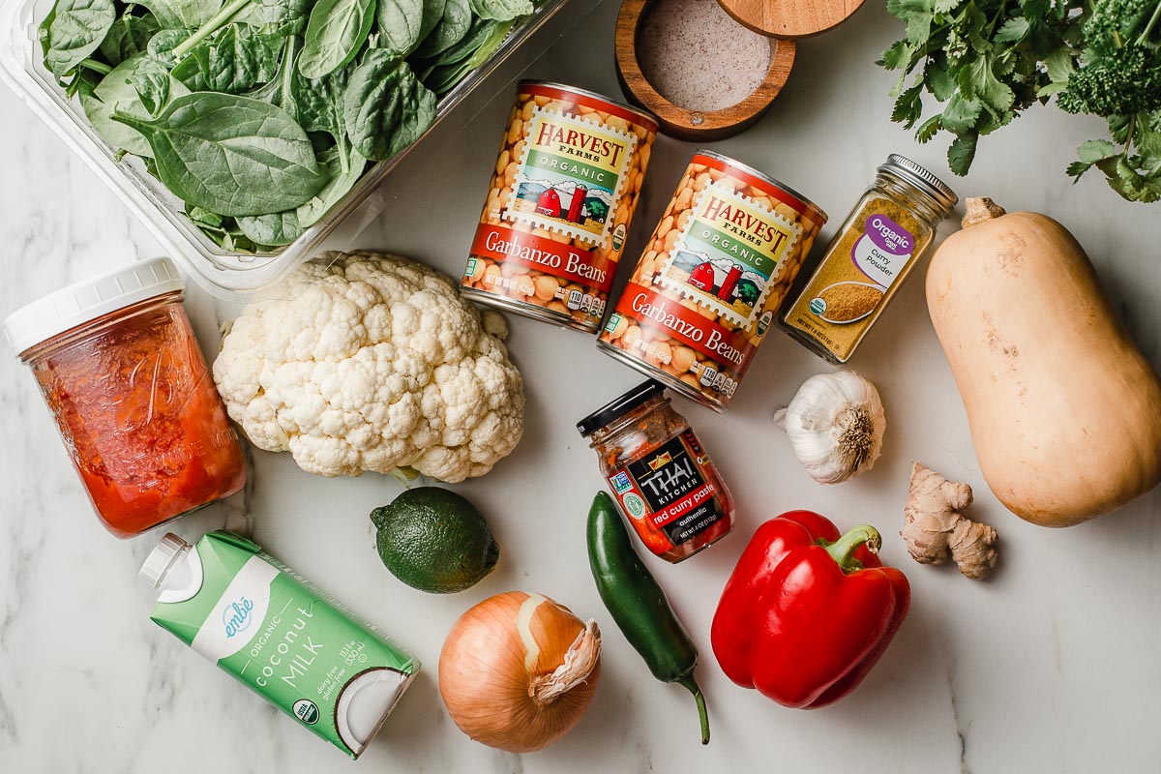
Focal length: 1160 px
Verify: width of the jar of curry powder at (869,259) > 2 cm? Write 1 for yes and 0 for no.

1

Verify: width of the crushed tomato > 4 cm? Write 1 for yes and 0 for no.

1

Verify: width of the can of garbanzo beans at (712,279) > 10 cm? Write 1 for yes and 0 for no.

0

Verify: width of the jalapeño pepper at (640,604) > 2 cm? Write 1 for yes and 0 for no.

1

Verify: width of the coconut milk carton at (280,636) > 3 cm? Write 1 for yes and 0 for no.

1

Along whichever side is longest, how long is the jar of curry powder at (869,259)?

About 10.6 cm.

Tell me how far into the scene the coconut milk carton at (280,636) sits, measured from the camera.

The camera is 59.0 cm from the coconut milk carton at (280,636).

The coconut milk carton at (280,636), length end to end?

It comes to about 14.5 cm.

